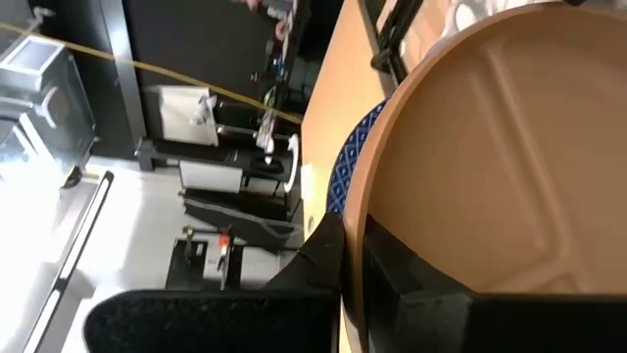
Find the distance between pixel (299, 32) and the camera. 1.98 m
Find the distance between pixel (244, 269) and the camera. 3.51 m
Find the distance between pixel (216, 163) and the camera. 2.17 m
